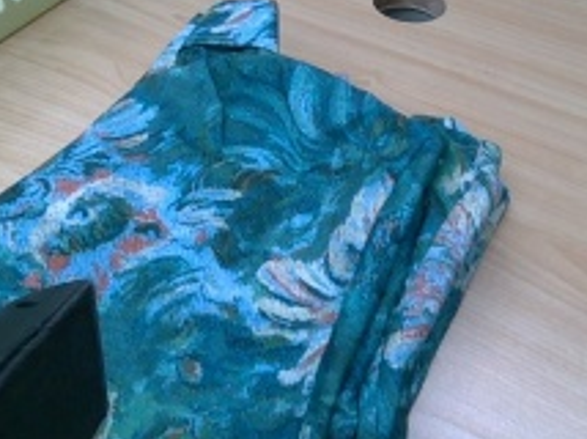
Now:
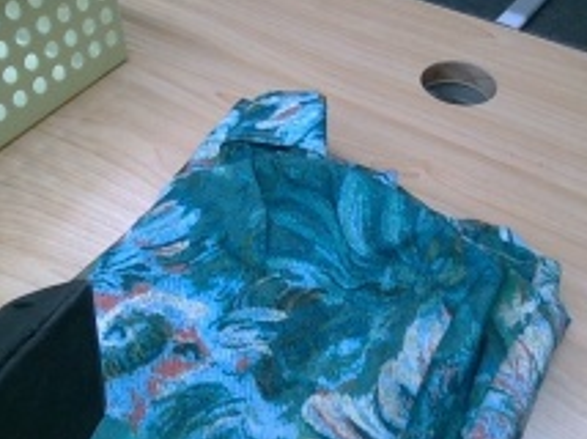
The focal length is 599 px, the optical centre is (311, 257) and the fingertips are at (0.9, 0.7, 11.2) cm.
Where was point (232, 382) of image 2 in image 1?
[191, 254]
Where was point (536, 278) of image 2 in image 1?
[477, 159]
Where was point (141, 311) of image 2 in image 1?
[102, 194]
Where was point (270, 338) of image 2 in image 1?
[226, 215]
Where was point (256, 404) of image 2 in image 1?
[214, 272]
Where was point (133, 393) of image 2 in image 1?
[96, 267]
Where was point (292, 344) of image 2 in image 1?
[247, 219]
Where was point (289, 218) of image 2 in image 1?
[244, 112]
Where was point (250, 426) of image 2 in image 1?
[209, 290]
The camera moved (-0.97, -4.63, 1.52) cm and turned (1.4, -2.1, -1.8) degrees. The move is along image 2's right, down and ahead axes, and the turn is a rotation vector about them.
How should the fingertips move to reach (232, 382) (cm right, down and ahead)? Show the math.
Match in image 1: (191, 254)
Lens distortion: small
Without the rotation = (191, 254) rotated by (-1.4, 2.1, 1.8) degrees = (214, 265)
Parallax in y = 265 - 382 = -117 px
Pixels from centre = 265 - 257 = 8 px
Depth = (focal length * move down - pixels from centre * move ahead) / parallax = (599 * (-4.63) - 8 * 1.52) / (-117) = (-2773.37 - 12.16) / (-117) = -2785.53 / (-117) = 23.8 cm
Right of the camera = (x - centre x) * depth / focal length = (232 - 311) * 23.8 / 599 = -3.1 cm
Down from the camera = (y - centre y) * depth / focal length = (382 - 257) * 23.8 / 599 = 5.0 cm
From the fingertips = (right, down, depth) - fingertips = (-3.1, 5.0, 23.8) - (0.9, 0.7, 11.2) = (-4.0, 4.3, 12.6) cm
Between the fingers? no
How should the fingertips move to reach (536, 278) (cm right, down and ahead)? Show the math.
Match in image 1: (477, 159)
Lens distortion: small
Without the rotation = (477, 159) rotated by (-1.4, 2.1, 1.8) degrees = (503, 179)
Parallax in y = 179 - 278 = -99 px
Pixels from centre = 179 - 257 = -78 px
Depth = (focal length * move down - pixels from centre * move ahead) / parallax = (599 * (-4.63) - (-78) * 1.52) / (-99) = (-2773.37 - (-118.56)) / (-99) = -2654.81 / (-99) = 26.8 cm
Right of the camera = (x - centre x) * depth / focal length = (536 - 311) * 26.8 / 599 = 10.1 cm
Down from the camera = (y - centre y) * depth / focal length = (278 - 257) * 26.8 / 599 = 0.9 cm
From the fingertips = (right, down, depth) - fingertips = (10.1, 0.9, 26.8) - (0.9, 0.7, 11.2) = (9.2, 0.2, 15.6) cm
Between the fingers? no
